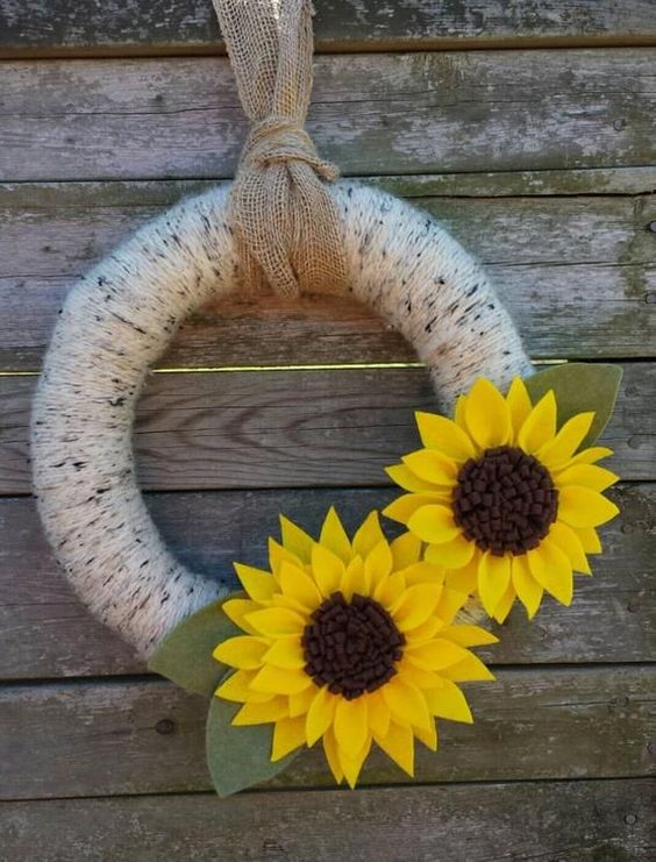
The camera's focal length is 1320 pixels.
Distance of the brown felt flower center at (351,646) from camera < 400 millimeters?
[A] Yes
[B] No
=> [B] No
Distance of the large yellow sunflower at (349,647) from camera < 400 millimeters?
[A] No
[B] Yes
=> [A] No
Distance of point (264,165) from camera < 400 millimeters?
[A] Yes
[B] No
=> [B] No
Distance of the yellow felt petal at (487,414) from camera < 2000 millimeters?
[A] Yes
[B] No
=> [A] Yes
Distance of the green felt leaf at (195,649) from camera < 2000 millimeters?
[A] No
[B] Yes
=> [B] Yes
